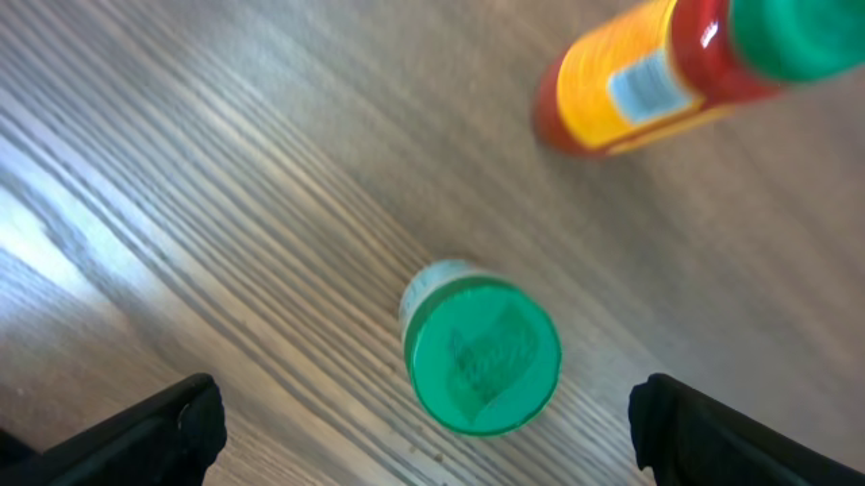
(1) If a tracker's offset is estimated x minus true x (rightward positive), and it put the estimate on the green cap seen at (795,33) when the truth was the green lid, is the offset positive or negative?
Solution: Positive.
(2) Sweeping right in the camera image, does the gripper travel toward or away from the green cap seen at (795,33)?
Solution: Toward.
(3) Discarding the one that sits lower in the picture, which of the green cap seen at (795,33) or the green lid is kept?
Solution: The green cap.
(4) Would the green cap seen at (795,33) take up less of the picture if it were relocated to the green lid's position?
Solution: Yes.
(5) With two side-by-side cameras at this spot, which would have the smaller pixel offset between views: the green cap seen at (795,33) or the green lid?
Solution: The green lid.
